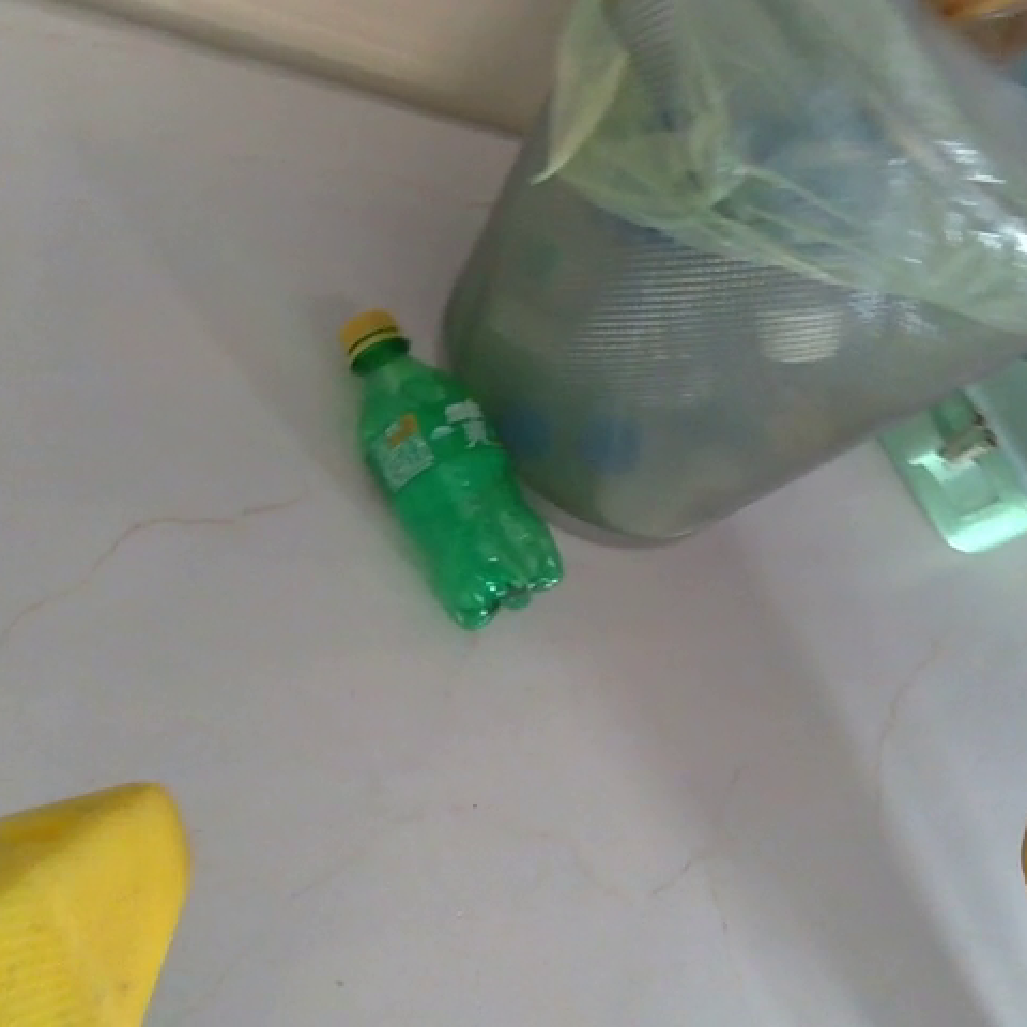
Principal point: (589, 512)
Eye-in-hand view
Q: Estimate the camera-relative 3D coordinates of the green bottle. Units: cm. Axes: x right, y down, z forward.
A: (-6.3, -0.7, 38.2)
